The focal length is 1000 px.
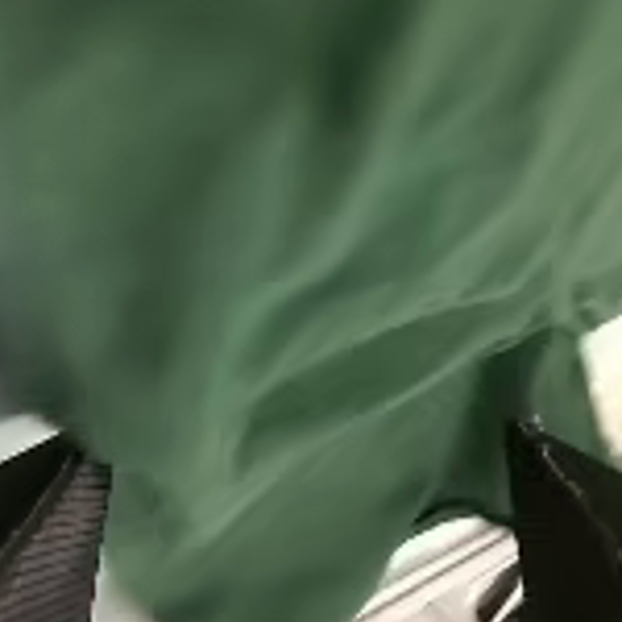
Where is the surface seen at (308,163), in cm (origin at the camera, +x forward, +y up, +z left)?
(18.0, 2.7, 0.0)

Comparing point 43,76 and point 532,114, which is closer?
point 43,76

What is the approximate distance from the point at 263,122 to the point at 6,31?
2.13 inches

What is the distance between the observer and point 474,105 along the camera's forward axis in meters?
0.212

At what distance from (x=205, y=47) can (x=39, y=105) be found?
0.088ft

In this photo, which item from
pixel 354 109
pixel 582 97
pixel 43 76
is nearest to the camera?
pixel 43 76

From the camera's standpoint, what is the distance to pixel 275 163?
17.4cm

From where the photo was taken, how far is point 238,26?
5.76 inches

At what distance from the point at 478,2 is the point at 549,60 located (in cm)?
4.2

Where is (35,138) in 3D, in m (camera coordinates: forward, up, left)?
(0.133, 0.023, 0.037)

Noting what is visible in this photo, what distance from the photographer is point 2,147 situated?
131 millimetres

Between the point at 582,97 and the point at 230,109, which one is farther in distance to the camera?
the point at 582,97

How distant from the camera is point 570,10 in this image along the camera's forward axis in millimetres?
212

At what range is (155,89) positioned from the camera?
14.3cm

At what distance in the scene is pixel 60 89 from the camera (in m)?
0.131

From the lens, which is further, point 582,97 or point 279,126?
point 582,97

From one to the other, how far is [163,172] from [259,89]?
0.80 inches

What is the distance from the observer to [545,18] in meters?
0.207

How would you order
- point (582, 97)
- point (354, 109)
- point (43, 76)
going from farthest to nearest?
point (582, 97) → point (354, 109) → point (43, 76)

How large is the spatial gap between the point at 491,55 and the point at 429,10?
0.032 meters

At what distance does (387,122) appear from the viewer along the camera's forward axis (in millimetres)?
187

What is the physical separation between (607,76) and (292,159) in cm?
11.1

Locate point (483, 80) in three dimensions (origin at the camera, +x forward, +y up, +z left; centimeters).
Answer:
(20.7, 4.8, -3.6)
